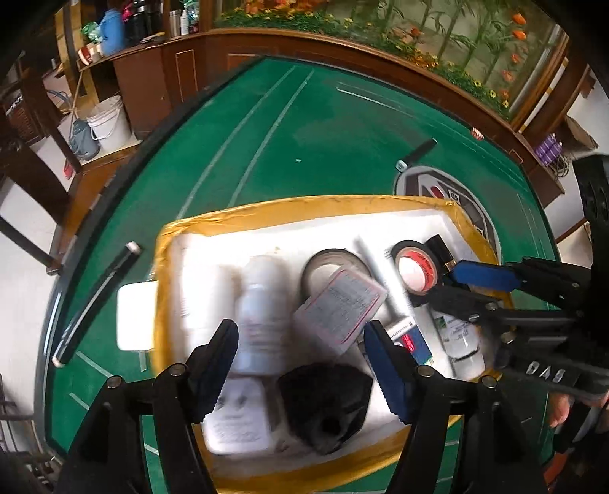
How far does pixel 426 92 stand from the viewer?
81.1cm

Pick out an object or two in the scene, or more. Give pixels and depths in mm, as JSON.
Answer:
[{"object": "green felt table", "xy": [304, 125], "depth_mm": 272}]

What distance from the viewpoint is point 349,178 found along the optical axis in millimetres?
239

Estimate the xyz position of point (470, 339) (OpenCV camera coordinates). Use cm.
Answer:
(13.6, 6.2, 14.2)

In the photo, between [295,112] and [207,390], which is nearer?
[207,390]

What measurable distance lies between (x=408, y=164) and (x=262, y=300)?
25.5cm

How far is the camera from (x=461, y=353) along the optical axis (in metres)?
0.142

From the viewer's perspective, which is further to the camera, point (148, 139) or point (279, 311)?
point (148, 139)

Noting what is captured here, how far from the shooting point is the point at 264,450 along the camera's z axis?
0.101 metres

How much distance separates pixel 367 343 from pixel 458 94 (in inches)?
52.09

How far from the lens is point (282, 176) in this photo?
8.85 inches

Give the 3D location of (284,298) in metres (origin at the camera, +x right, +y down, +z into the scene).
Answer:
(-0.009, 0.023, 0.142)

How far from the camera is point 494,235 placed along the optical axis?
0.817 ft

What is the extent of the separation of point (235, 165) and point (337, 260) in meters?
0.146

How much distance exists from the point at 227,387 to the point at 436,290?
5.72 inches

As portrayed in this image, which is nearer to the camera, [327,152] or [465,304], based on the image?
[465,304]

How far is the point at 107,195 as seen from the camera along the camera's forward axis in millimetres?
174

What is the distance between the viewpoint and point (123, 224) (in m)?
0.175
